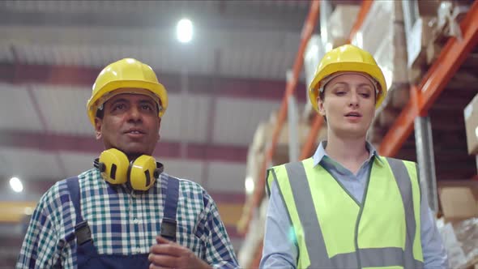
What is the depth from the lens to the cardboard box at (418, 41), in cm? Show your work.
Edge pixels: (419, 17), (411, 67)
True size across the view ≈ 31.5 cm
Size in pixels = √((419 - 411)² + (67 - 17)²) = 51 px
Focal length ≈ 670 px
Depth = focal length · true size / size in pixels = 670 · 31.5 / 51 = 413.8 cm
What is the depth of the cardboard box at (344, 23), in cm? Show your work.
Edge pixels: (351, 4), (332, 48)
True size across the view ≈ 40.5 cm
Size in pixels = √((351 - 332)² + (48 - 4)²) = 48 px
Depth = focal length · true size / size in pixels = 670 · 40.5 / 48 = 565.3 cm
